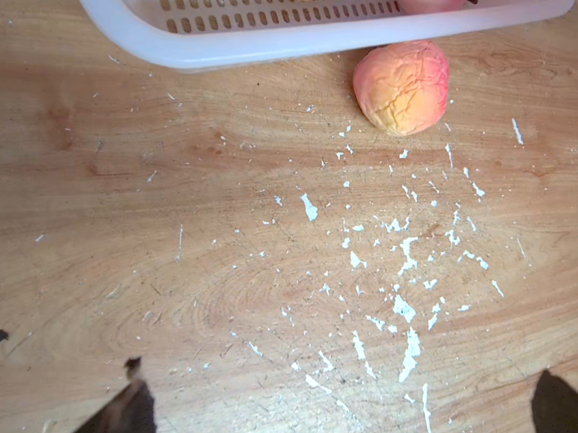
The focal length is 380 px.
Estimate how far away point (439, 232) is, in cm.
33.4
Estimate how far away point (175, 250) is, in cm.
24.1
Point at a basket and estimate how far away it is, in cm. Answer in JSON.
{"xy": [218, 19], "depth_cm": 27.2}
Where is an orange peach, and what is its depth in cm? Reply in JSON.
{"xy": [400, 77], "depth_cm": 26.7}
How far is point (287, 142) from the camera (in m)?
0.29
